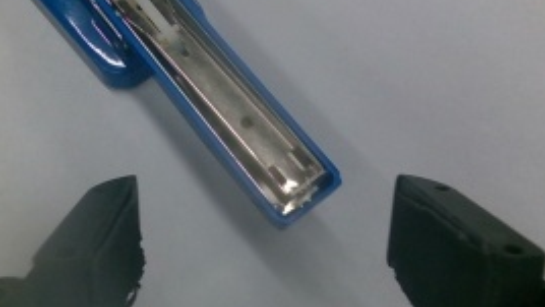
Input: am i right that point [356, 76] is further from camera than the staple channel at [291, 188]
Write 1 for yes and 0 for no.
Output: 1
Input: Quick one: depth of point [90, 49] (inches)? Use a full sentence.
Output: The z-distance from the camera to point [90, 49] is 6.5 inches.
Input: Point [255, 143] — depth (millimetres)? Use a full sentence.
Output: Measured from the camera, point [255, 143] is 132 millimetres away.
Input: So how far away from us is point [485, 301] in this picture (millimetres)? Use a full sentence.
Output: The z-distance from the camera to point [485, 301] is 71 millimetres.
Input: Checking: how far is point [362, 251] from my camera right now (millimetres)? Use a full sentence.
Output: From where the picture was taken, point [362, 251] is about 160 millimetres away.
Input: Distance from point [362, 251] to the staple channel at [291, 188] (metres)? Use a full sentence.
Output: The distance from the staple channel at [291, 188] to point [362, 251] is 0.050 metres.
